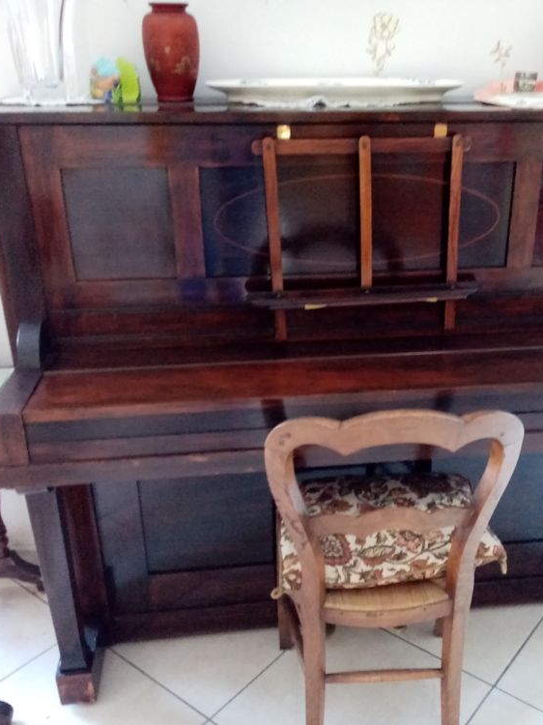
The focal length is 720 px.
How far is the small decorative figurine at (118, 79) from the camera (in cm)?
148.0
